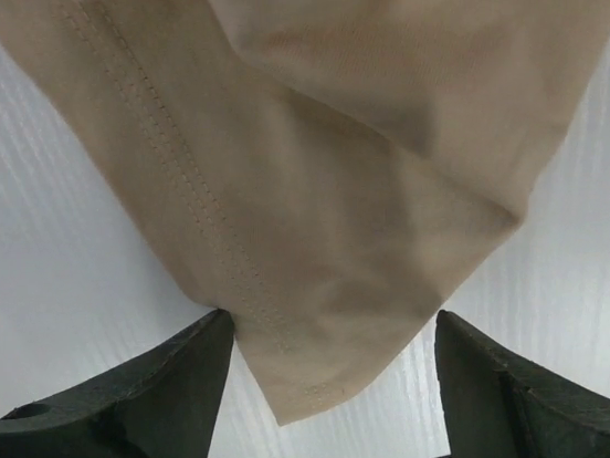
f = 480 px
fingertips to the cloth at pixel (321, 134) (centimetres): 6
